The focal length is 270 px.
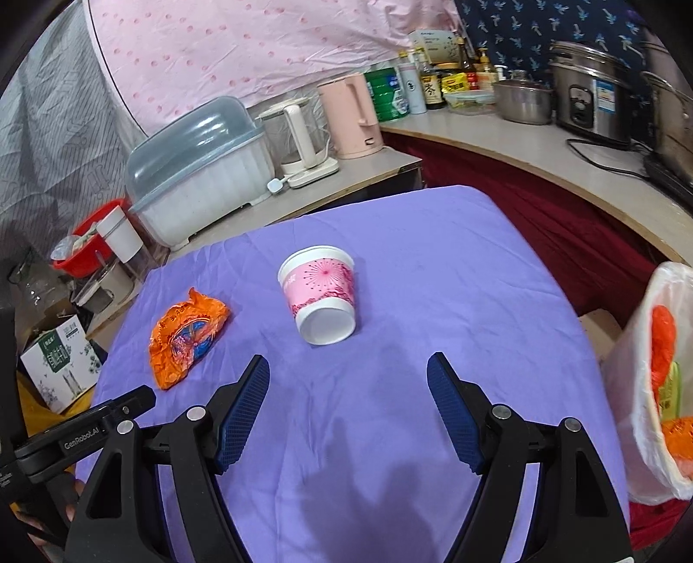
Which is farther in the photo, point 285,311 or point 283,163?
point 283,163

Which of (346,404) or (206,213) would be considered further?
(206,213)

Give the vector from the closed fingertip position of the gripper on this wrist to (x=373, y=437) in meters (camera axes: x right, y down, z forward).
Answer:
(0.017, 0.072, 0.048)

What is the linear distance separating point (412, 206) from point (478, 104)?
55.2 cm

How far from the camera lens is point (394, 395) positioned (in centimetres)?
19.8

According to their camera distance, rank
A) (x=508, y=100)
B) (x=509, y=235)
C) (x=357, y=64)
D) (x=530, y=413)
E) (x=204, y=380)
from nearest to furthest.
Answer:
(x=530, y=413), (x=204, y=380), (x=509, y=235), (x=508, y=100), (x=357, y=64)

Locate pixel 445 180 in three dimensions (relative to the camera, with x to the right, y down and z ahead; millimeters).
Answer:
(276, -313, 683)

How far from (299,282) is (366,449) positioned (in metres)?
0.16

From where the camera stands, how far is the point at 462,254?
286mm

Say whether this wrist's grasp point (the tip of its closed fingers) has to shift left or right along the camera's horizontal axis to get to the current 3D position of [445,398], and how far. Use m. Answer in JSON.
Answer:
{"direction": "right", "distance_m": 0.036}

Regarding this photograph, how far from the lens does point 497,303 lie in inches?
9.02

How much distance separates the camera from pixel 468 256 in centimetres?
28.1

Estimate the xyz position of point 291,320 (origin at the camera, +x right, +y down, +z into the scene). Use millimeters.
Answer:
(-61, 32, 282)

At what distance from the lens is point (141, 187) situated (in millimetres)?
484

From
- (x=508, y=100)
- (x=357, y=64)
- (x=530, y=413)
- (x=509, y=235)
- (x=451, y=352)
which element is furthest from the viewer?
(x=357, y=64)

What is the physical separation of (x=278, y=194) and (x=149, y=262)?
0.38 m

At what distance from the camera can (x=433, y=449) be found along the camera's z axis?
160mm

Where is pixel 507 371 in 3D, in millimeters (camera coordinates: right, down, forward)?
(128, 65, 182)

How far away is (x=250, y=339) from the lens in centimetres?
27.8

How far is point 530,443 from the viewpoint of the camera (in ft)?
0.20

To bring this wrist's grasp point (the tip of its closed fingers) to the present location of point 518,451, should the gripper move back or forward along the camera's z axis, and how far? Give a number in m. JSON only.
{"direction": "back", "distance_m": 0.076}

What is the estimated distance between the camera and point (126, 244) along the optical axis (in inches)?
18.16

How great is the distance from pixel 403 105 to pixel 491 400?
876 mm

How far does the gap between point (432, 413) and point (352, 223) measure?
0.29 metres

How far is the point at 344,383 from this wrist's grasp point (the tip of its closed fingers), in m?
0.10

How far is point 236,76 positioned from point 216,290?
26.66 inches

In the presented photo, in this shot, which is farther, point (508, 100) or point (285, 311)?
point (508, 100)
